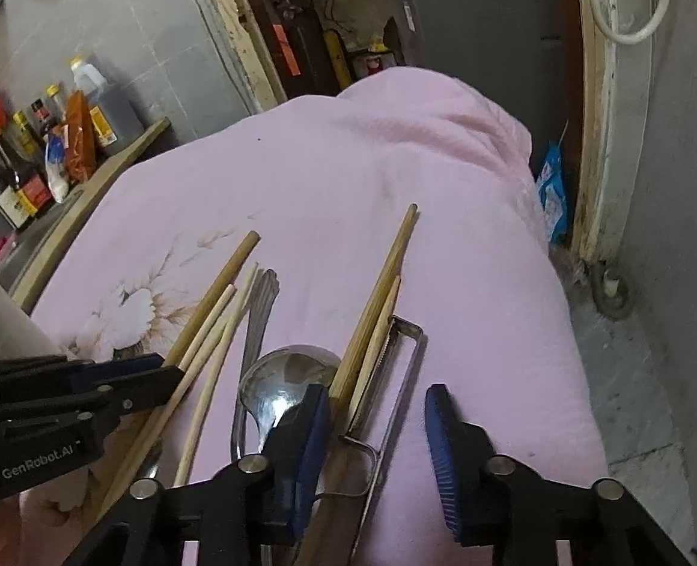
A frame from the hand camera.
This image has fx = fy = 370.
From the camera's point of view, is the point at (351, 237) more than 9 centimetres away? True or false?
True.
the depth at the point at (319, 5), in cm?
150.0 centimetres.
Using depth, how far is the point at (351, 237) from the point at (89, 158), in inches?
29.0 inches.
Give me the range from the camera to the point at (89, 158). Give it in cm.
61.4 centimetres.
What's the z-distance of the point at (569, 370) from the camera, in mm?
117 millimetres.
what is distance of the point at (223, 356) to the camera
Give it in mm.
179 millimetres.
